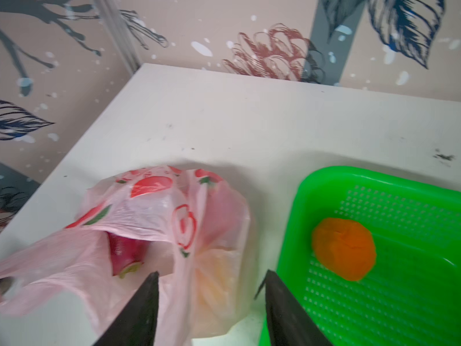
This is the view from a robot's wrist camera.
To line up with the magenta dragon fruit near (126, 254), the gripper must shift left.
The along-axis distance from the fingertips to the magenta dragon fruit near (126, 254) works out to 0.142 m.
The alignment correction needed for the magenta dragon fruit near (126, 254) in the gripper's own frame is 0.125 m left and 0.145 m down.
